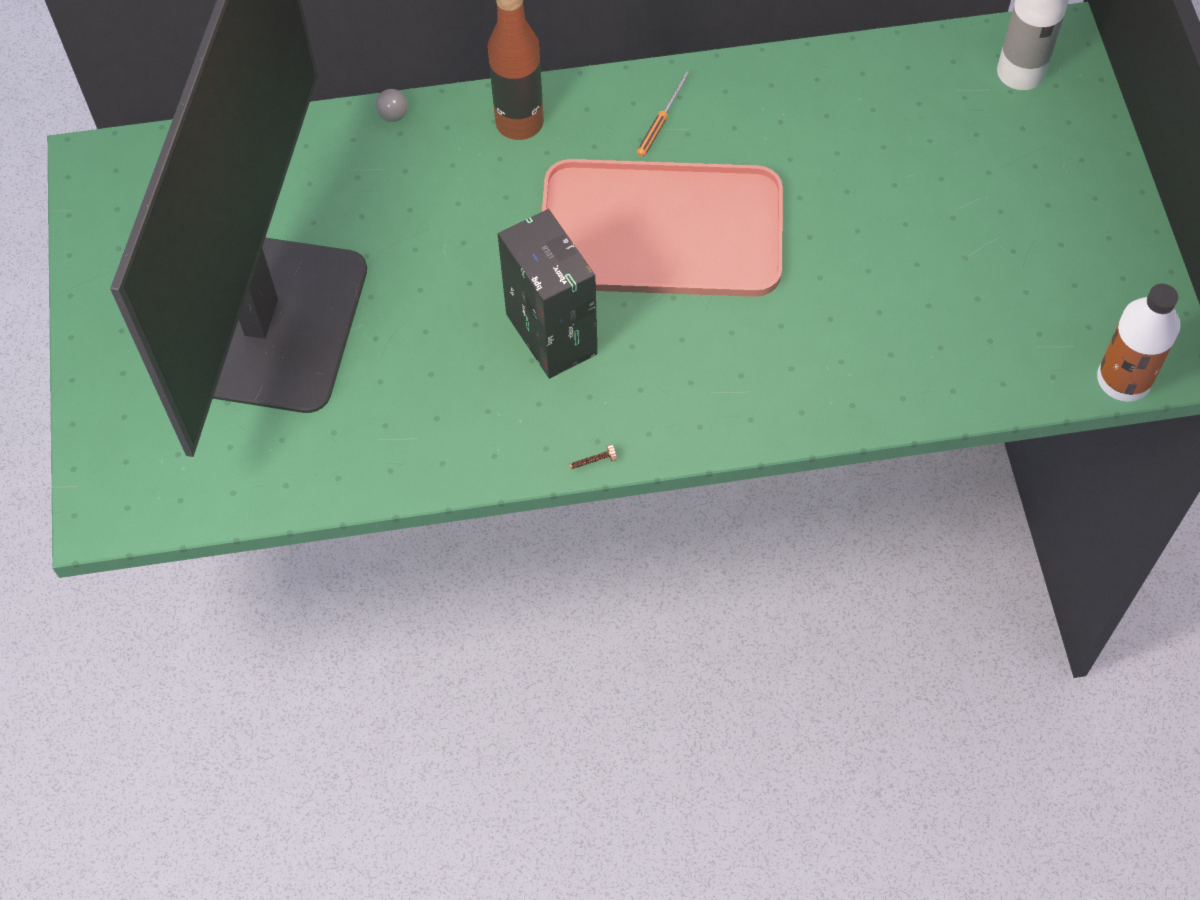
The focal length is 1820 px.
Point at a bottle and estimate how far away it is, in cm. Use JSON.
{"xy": [1140, 345], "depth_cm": 193.7}
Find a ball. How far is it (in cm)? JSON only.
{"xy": [391, 105], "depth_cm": 220.3}
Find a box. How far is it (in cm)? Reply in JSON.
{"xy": [549, 293], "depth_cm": 191.8}
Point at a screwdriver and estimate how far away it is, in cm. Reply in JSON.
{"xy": [658, 122], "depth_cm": 221.4}
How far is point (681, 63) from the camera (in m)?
2.273
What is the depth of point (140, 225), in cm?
161.4
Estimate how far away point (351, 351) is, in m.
2.080
